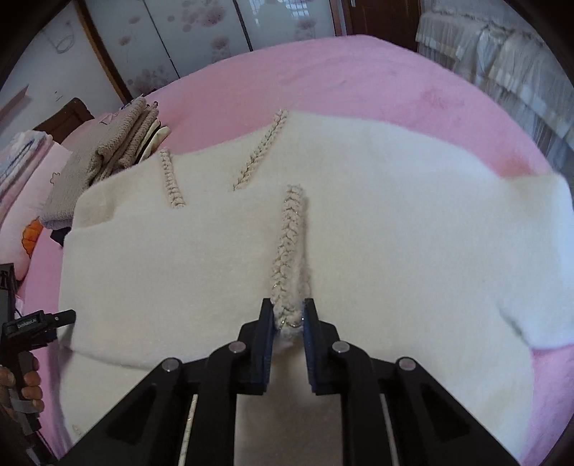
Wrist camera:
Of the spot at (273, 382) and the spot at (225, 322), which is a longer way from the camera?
The spot at (225, 322)
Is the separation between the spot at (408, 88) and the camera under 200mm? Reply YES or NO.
NO
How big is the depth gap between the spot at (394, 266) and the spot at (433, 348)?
31mm
